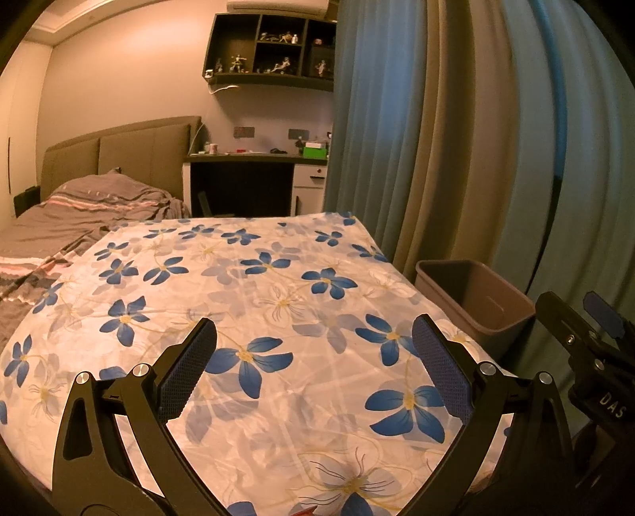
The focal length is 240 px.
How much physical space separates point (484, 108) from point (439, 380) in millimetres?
635

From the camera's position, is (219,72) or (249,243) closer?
(249,243)

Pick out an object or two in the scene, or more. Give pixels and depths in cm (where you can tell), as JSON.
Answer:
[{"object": "bin", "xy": [482, 295], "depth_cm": 49.3}, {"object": "dark desk", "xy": [253, 178], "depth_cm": 159.1}, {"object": "grey duvet", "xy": [91, 206]}, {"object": "flowered sheet", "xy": [258, 302], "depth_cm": 37.2}]

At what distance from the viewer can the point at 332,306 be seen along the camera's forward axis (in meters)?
0.39

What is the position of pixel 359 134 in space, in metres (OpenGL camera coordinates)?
(0.210, 0.554, -1.029)

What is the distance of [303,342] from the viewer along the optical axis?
304 mm

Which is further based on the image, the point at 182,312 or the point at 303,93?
the point at 303,93

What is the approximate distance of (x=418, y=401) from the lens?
8.78 inches

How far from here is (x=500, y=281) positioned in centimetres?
44.5

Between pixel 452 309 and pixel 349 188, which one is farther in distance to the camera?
pixel 349 188

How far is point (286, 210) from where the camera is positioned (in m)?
1.63

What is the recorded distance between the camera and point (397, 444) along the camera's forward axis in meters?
0.17

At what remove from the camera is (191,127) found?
150.7 cm

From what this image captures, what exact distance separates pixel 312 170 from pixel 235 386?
1442mm

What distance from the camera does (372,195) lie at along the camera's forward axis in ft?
3.02

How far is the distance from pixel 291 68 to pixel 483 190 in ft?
5.65

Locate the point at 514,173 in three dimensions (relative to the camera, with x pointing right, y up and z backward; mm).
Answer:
(461, 183, -394)

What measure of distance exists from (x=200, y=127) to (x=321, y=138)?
1041 millimetres
